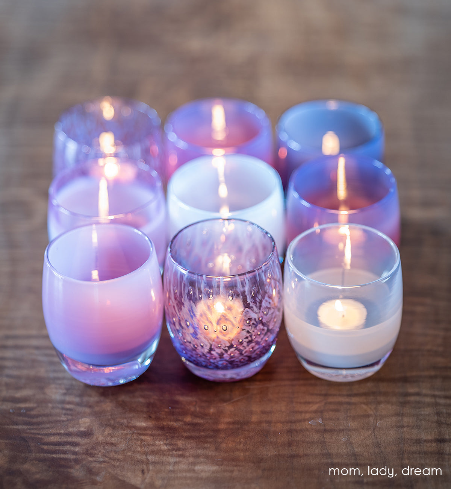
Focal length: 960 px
how wide would u say the white glass votive seen at [342, 299] is
I need it in cm. Reply in plain English. Close to 7.6 centimeters.
The purple speckled glass votive seen at [224, 298] less wide than 3 centimeters? Return a boolean. False
From this photo, how wide is the rounded glass tumbler seen at [102, 301]? I need it in cm. Reply in plain English. Maybe 7.8 centimeters.
Between the blue glass votive seen at [326, 133] and the purple speckled glass votive seen at [224, 298], which is at greater depth? Reply in plain English. I think the blue glass votive.
Roughly how far is the rounded glass tumbler seen at [102, 301] from the purple speckled glass votive seen at [224, 298] in the actual scene? I need it in cm. Reply in plain English. 7.6 centimeters
